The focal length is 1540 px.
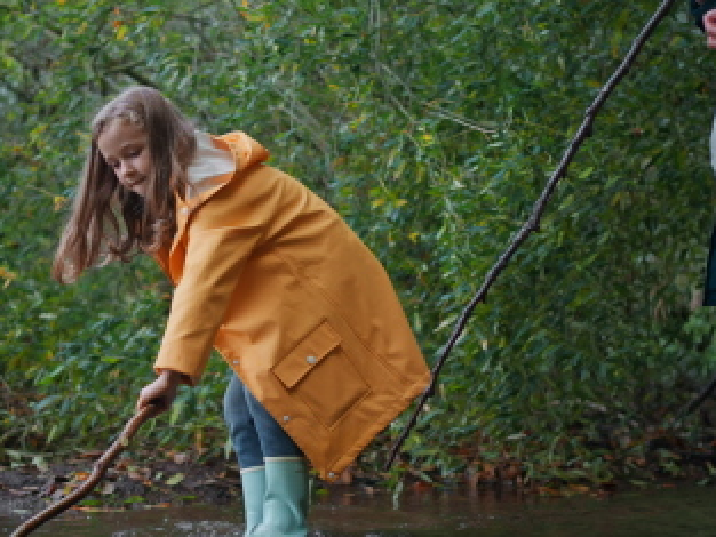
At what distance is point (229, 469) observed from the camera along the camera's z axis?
6704mm

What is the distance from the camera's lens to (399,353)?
4.41m

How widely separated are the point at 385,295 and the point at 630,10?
197cm

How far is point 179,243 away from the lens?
437 centimetres

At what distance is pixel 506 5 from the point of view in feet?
19.2

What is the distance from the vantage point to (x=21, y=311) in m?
6.77

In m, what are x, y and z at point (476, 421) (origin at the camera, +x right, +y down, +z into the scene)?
(0.47, 0.61, 6.13)

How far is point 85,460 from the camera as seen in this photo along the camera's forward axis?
22.4 ft

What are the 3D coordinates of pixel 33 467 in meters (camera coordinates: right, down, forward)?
(-1.46, 0.89, 6.82)

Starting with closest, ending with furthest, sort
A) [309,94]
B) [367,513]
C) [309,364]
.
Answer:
1. [309,364]
2. [367,513]
3. [309,94]

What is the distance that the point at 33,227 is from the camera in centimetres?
748

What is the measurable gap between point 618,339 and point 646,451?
0.85 m

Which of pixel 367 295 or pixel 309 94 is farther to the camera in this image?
pixel 309 94

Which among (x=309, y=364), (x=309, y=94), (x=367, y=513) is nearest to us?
(x=309, y=364)

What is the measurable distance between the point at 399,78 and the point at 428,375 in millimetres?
1994

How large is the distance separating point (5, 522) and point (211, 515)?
0.73 m

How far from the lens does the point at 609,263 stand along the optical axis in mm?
6332

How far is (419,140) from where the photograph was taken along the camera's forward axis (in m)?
5.84

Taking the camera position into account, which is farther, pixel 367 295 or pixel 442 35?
pixel 442 35

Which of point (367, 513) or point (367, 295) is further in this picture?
point (367, 513)

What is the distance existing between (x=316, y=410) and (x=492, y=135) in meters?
1.91

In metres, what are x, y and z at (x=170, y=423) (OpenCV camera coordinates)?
(-0.80, 0.67, 6.54)

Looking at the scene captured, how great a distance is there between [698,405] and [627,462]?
3.98ft
